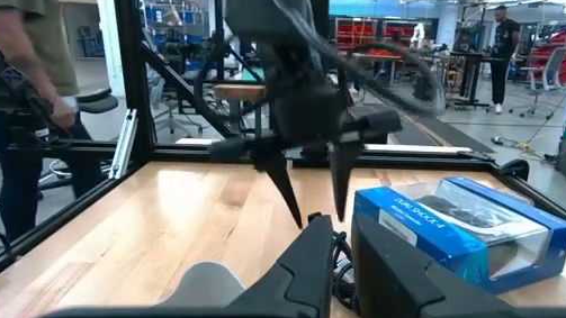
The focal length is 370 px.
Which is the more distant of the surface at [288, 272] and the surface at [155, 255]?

the surface at [155, 255]

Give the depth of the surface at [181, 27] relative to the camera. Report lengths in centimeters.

approx. 439.0 cm

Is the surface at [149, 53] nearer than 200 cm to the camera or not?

yes

